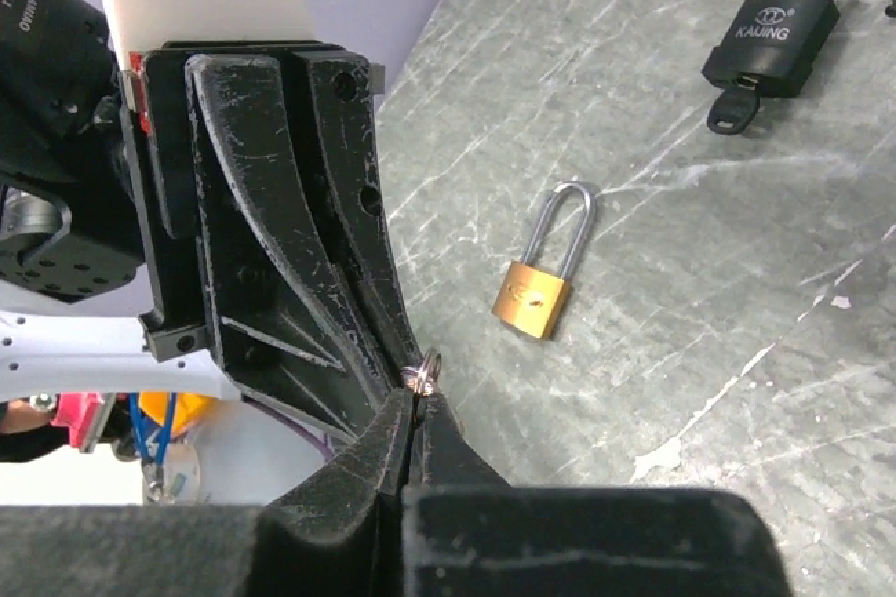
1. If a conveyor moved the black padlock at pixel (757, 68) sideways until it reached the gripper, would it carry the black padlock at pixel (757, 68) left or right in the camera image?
left
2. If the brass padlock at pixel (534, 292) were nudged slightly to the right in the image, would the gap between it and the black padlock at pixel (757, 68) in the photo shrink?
yes
